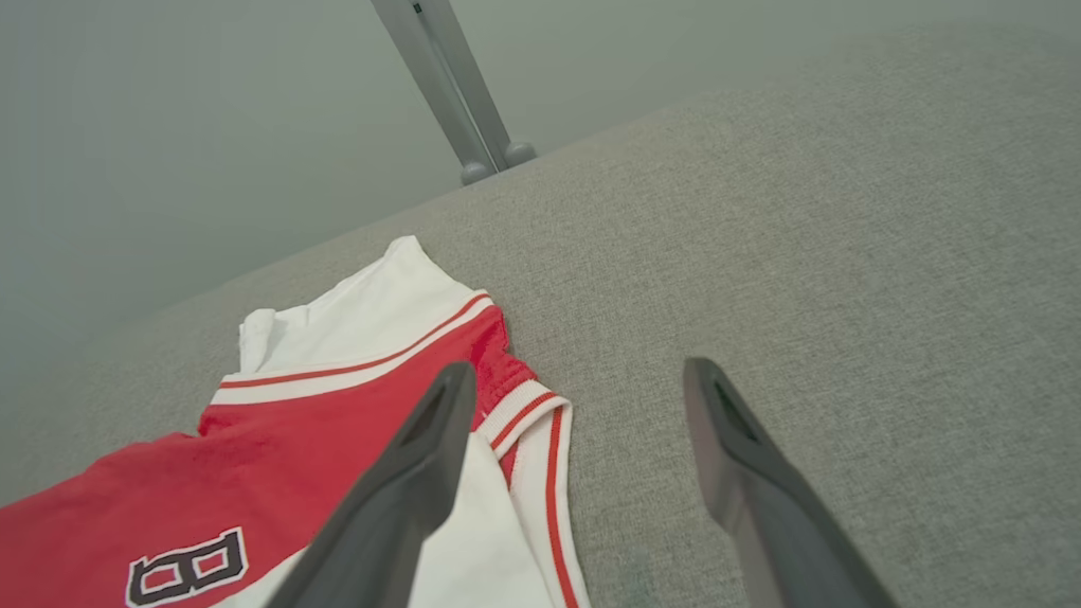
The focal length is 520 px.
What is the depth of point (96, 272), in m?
0.72
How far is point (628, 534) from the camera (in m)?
0.17
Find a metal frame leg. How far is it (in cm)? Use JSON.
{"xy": [432, 59], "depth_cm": 60.0}
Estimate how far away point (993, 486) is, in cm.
15.1
